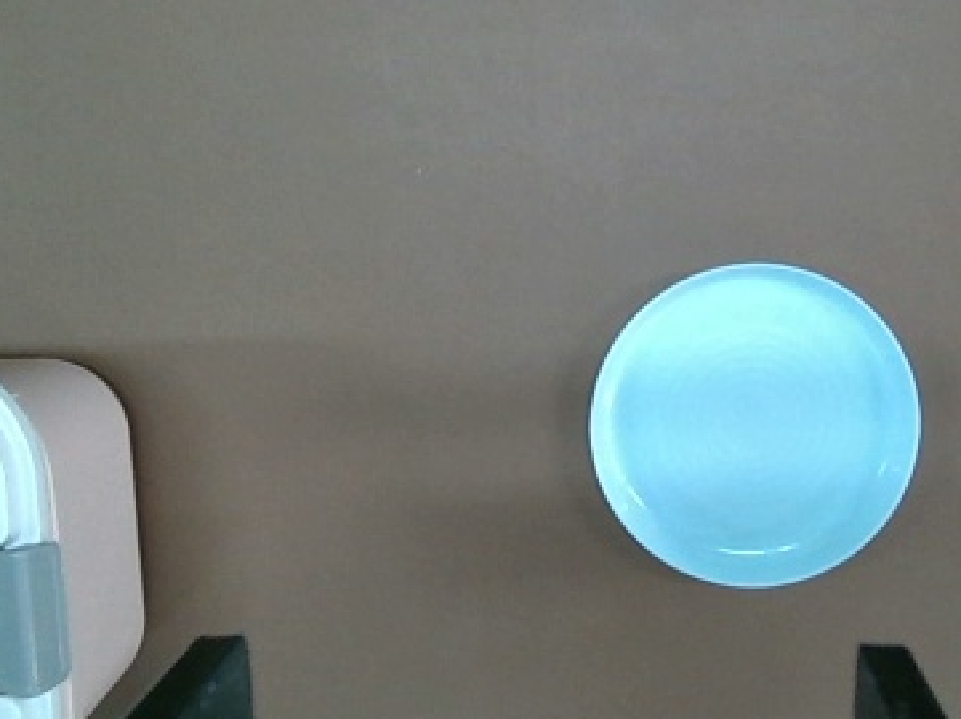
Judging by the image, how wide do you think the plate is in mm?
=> I'd say 185mm.
